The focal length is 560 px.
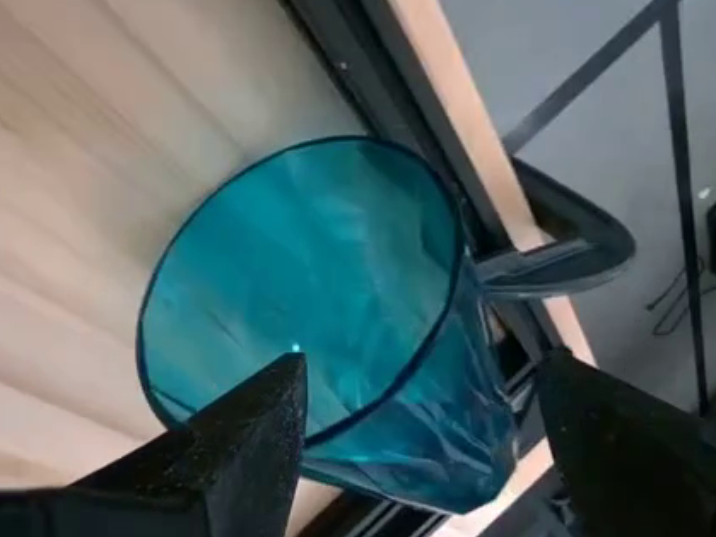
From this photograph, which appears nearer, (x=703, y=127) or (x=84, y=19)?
(x=84, y=19)

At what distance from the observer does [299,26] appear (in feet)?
0.500

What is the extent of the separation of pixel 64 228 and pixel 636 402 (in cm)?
14.2

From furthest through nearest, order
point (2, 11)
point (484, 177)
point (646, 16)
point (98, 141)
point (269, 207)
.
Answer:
point (646, 16) > point (484, 177) > point (269, 207) > point (98, 141) > point (2, 11)

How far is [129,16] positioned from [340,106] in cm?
6.3

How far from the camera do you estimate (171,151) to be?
0.154 meters

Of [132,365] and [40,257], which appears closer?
[40,257]

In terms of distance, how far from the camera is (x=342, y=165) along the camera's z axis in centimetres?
17.2

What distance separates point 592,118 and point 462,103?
1486mm

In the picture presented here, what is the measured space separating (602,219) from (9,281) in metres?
0.225

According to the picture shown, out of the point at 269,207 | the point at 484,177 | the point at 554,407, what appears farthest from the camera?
the point at 484,177

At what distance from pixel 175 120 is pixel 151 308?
54mm

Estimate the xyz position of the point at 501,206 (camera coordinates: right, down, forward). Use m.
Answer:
(0.054, -0.023, 0.207)

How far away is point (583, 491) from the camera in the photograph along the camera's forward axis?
86 mm

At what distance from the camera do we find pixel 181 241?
0.167 m

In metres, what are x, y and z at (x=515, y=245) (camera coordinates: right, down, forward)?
(0.062, -0.009, 0.218)

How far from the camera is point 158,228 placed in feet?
0.537

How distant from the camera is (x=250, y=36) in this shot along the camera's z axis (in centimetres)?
14.8

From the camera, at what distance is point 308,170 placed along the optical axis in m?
0.171

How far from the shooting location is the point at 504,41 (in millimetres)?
1217

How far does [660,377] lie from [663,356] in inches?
7.38

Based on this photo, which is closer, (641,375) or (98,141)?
(98,141)

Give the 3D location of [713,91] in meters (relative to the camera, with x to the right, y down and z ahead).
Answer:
(1.111, -0.553, 1.695)
